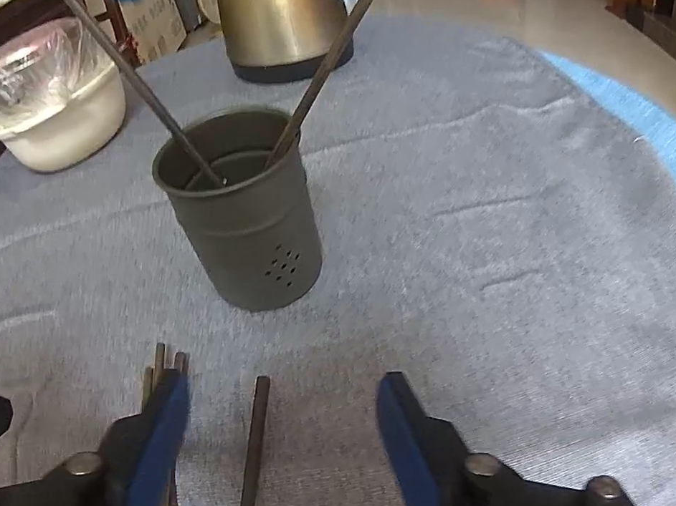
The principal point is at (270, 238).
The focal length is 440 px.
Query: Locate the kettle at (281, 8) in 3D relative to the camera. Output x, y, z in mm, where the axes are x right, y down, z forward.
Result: (5, -266, 407)
